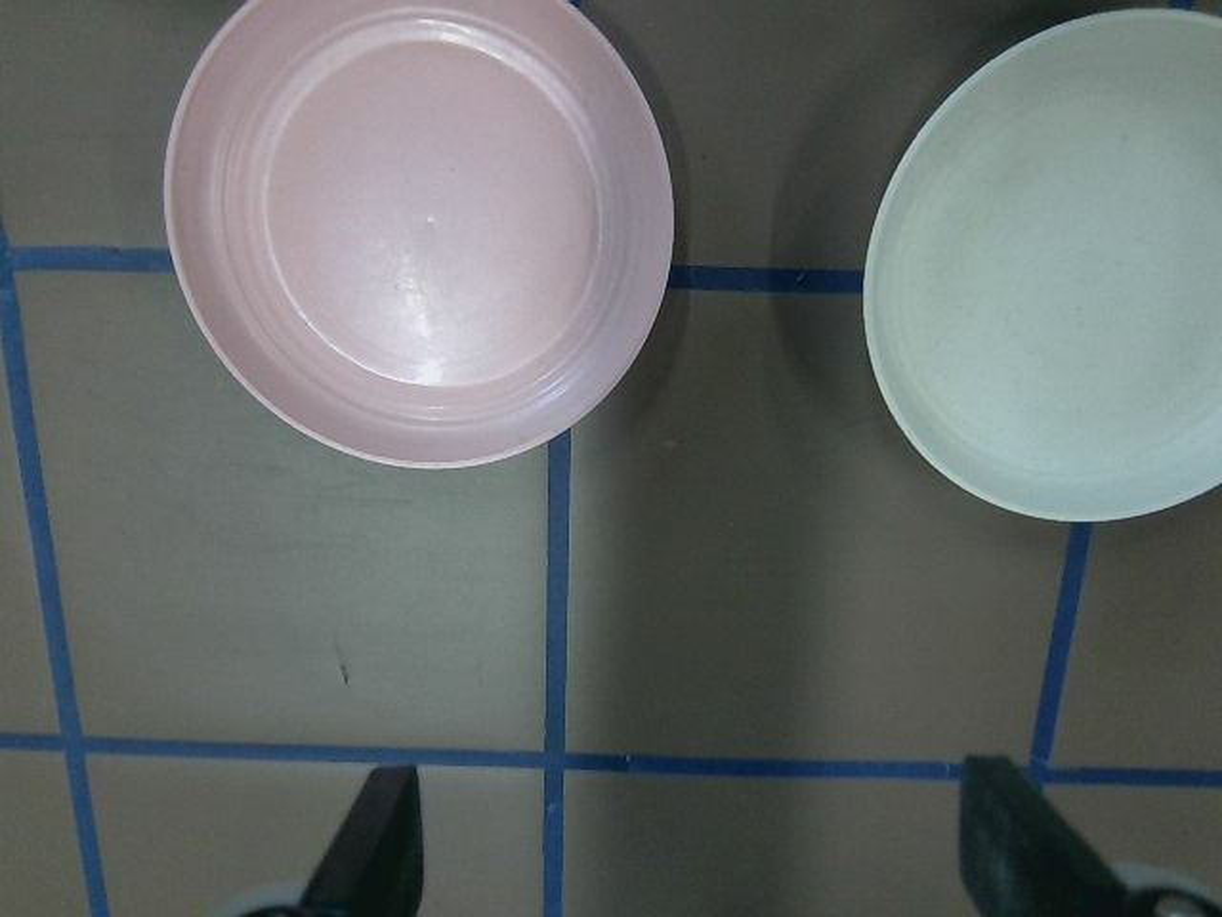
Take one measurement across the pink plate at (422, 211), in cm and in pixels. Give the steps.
Physical span: about 19.8 cm
Opposite edges: (168, 233), (671, 233)
Span in pixels = 671 - 168 = 503 px
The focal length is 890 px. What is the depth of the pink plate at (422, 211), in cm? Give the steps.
Depth = focal length * physical span / span in pixels = 890 * 19.8 / 503 = 35.0 cm
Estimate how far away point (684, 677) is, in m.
0.431
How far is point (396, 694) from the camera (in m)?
0.434
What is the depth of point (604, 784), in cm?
44.8
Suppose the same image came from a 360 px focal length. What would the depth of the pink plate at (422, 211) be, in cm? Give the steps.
Depth = focal length * physical span / span in pixels = 360 * 19.8 / 503 = 14.2 cm
